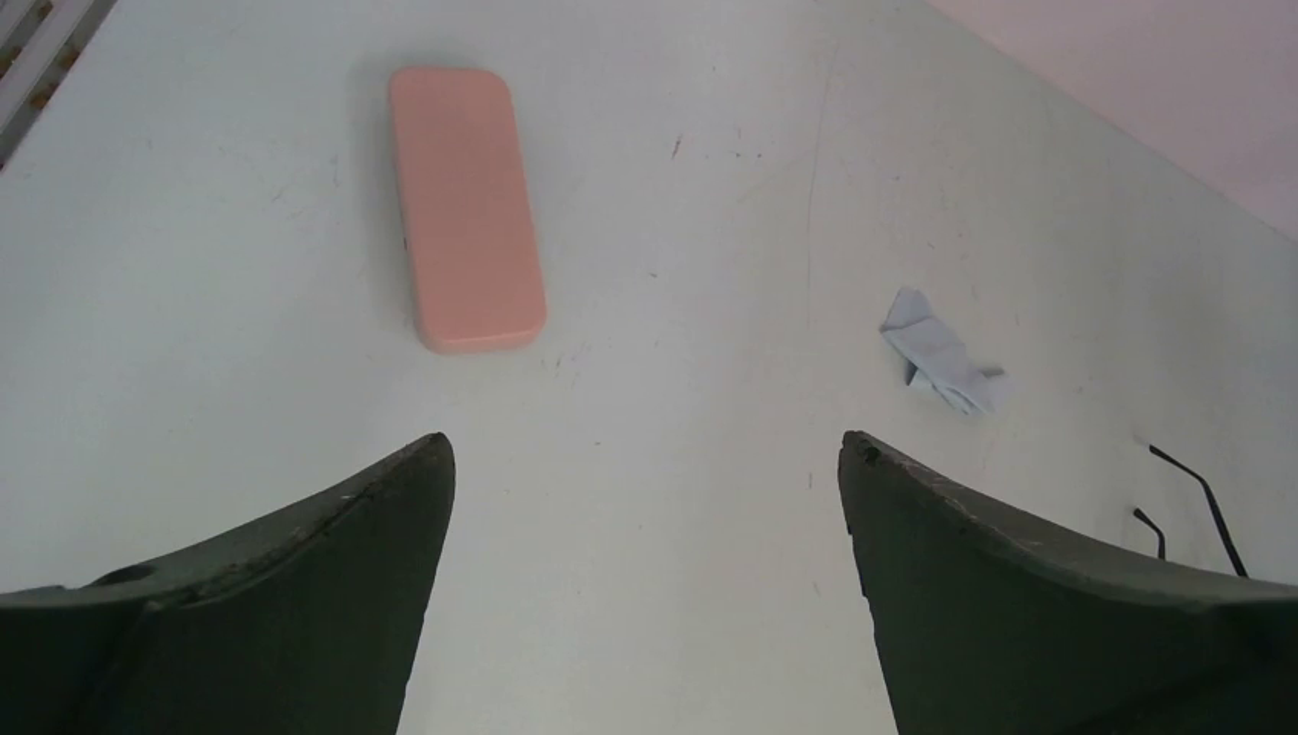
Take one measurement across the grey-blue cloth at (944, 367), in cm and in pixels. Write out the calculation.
Actual size ≈ 11.0 cm
Edges: (889, 314), (991, 412)
Size in pixels = √((991 - 889)² + (412 - 314)²) = 141 px
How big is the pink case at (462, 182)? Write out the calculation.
Actual size ≈ 16.6 cm
Edges: (445, 70), (488, 350)
Size in pixels = √((488 - 445)² + (350 - 70)²) = 283 px
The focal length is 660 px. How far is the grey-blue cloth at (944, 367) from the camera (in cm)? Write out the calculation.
Depth = focal length × actual size / size in pixels = 660 × 11.0 / 141 = 51.5 cm
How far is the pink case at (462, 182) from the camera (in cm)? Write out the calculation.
Depth = focal length × actual size / size in pixels = 660 × 16.6 / 283 = 38.7 cm
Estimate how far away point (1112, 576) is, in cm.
7.0
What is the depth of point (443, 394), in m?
0.370
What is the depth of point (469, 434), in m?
0.371
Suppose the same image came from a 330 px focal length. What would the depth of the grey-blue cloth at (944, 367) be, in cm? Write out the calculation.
Depth = focal length × actual size / size in pixels = 330 × 11.0 / 141 = 25.7 cm
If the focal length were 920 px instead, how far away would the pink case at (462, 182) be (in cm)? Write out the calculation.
Depth = focal length × actual size / size in pixels = 920 × 16.6 / 283 = 54.0 cm
